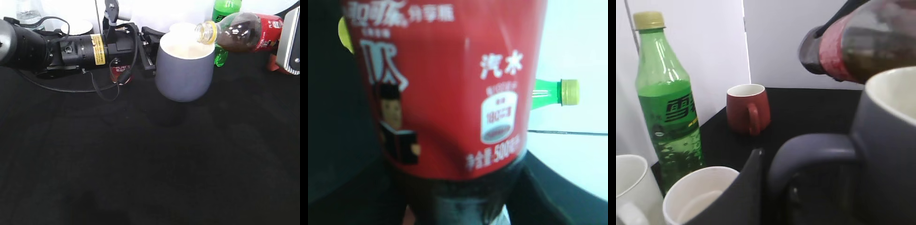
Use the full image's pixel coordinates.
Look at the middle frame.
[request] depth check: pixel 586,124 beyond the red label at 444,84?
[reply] Yep.
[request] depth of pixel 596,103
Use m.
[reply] Roughly 0.34 m from the viewpoint.
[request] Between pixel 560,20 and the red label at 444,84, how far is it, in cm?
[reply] Somewhere around 35 cm.
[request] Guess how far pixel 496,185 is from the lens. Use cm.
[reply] The camera is 8 cm from pixel 496,185.
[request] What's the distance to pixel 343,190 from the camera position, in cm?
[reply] Somewhere near 7 cm.
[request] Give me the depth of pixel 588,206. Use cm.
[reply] It's about 6 cm away.
